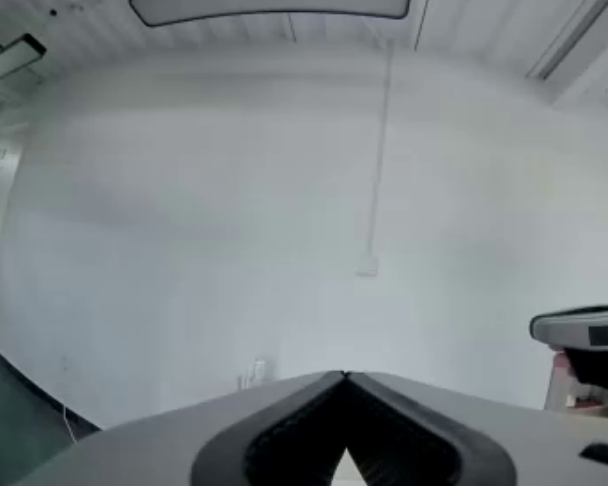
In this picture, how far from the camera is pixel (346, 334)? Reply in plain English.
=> From where the picture was taken, pixel (346, 334) is about 3.7 ft away.
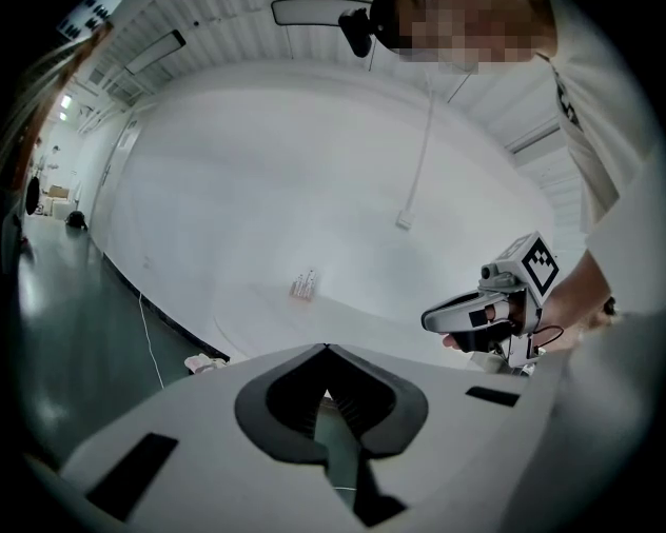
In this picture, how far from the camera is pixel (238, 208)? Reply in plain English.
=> From where the picture was taken, pixel (238, 208) is about 2.8 ft away.
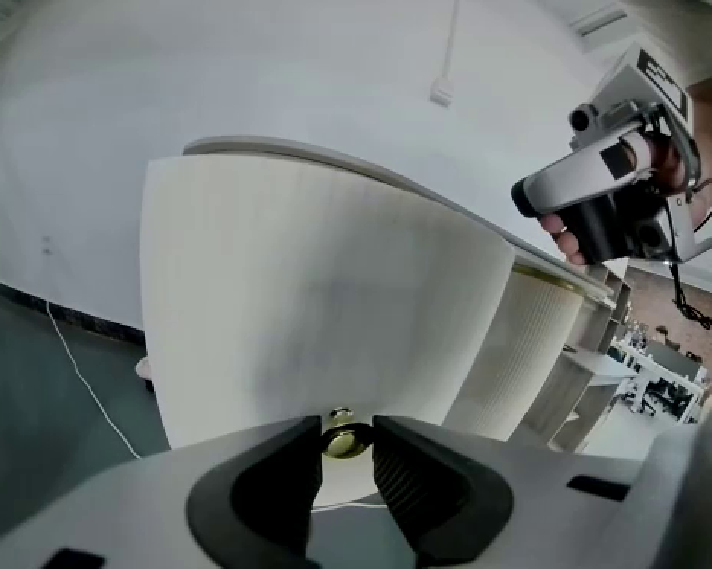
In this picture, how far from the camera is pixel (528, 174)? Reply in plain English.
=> From where the picture was taken, pixel (528, 174) is about 3.0 ft away.
